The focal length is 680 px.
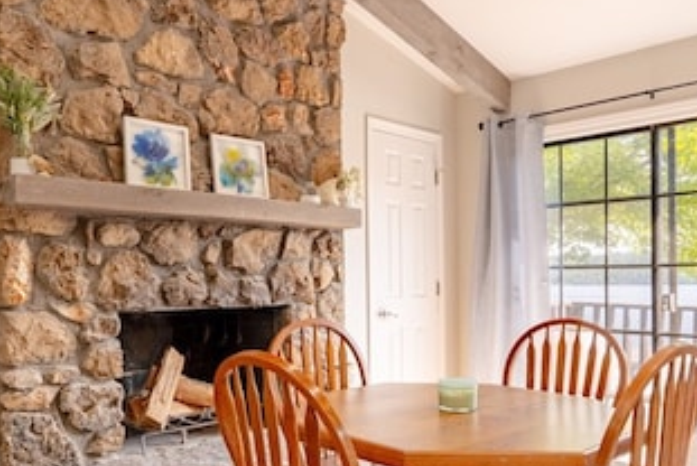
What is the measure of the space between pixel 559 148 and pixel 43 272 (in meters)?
2.96

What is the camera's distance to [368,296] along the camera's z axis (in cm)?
392

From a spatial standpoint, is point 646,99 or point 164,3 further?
point 646,99

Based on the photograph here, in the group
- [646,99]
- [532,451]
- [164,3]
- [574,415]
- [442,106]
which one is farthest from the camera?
[442,106]

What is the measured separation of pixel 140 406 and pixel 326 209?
49.6 inches

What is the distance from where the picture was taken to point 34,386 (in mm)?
2497

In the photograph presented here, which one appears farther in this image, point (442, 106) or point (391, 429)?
point (442, 106)

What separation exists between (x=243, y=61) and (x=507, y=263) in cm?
190

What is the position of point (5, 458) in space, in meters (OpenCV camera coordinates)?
(-1.25, 0.82, 2.43)

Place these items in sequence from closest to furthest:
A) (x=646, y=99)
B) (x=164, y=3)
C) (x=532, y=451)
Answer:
1. (x=532, y=451)
2. (x=164, y=3)
3. (x=646, y=99)

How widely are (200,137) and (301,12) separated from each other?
943 millimetres

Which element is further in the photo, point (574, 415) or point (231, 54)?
point (231, 54)

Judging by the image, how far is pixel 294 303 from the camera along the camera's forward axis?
3.40 m

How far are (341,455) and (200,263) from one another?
1.77 meters

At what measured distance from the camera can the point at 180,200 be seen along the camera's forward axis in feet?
9.12

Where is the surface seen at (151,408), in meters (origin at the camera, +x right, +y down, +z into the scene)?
(-0.87, 0.78, 2.94)

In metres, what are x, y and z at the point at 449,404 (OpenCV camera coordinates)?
(0.29, 0.50, 1.95)

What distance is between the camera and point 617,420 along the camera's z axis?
4.55ft

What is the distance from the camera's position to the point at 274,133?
11.3 ft

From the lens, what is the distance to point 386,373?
3.98 metres

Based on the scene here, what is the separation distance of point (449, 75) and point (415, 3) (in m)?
0.46

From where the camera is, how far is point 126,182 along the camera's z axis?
279 centimetres

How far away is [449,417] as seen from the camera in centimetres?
189
